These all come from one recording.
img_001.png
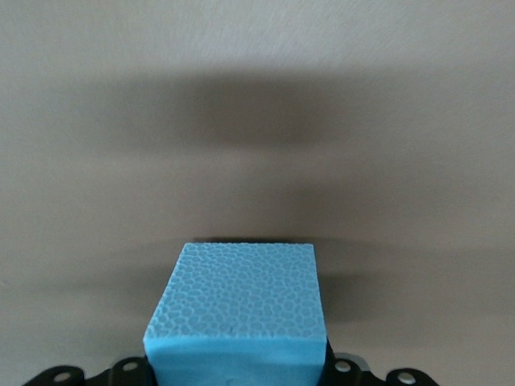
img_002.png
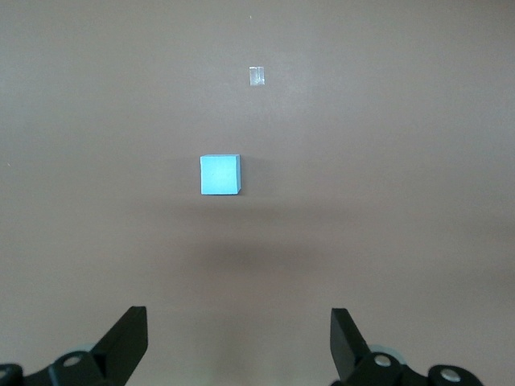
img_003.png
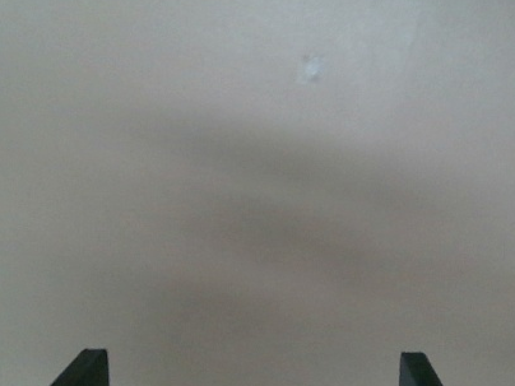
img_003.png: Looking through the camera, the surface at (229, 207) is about 54.4 centimeters away.
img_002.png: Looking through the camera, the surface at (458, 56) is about 51.7 centimeters away.
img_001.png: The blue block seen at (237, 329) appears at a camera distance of 10.9 centimeters.
